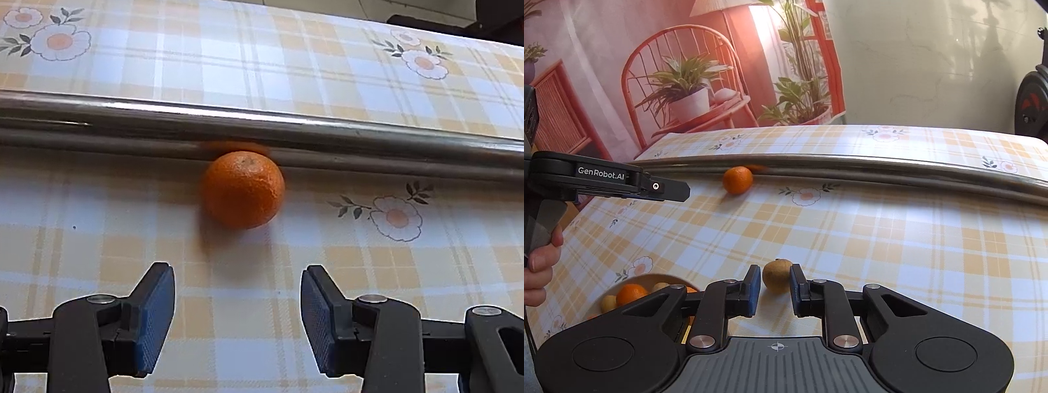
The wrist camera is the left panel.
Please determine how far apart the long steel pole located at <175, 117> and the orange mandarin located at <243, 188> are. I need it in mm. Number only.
49
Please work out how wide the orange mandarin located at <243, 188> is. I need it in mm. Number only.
38
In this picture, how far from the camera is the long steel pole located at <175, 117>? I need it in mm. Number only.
250
